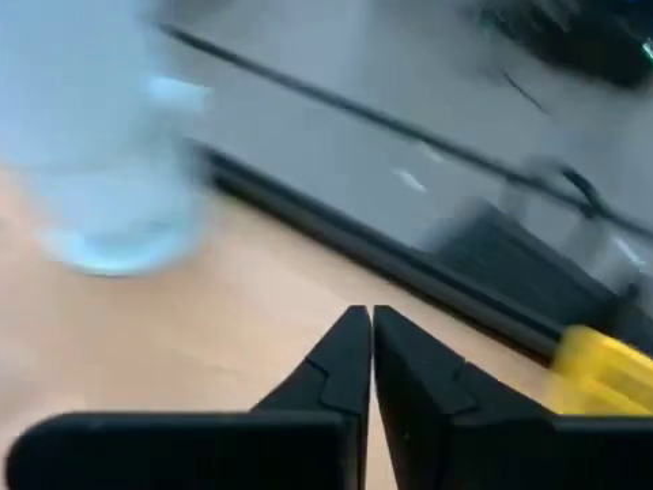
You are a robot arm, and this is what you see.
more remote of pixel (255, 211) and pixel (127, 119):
Pixel (255, 211)
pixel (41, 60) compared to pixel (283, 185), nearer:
Pixel (41, 60)
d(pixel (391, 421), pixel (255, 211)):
26.6 centimetres
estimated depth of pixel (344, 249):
31.3 centimetres
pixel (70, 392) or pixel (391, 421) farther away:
Pixel (70, 392)
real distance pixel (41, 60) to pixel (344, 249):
20.3 centimetres
